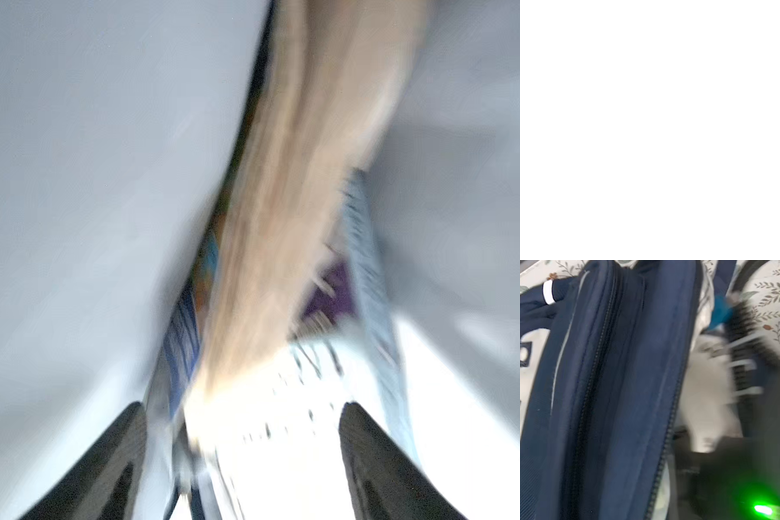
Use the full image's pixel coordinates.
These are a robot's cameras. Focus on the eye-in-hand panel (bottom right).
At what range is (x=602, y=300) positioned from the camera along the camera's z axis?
113 mm

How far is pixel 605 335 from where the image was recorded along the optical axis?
0.366 ft

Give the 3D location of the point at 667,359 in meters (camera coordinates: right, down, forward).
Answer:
(0.005, -0.009, 0.094)

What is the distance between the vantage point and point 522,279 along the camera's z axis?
45.2 cm

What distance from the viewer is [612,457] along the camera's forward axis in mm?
88

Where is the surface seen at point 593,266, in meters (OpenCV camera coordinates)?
(-0.025, -0.049, 0.119)

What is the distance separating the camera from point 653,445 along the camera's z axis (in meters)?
0.083

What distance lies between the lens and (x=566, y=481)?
0.097 m

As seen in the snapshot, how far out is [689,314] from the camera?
102 millimetres

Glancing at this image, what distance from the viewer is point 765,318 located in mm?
367

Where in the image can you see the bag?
(601, 423)
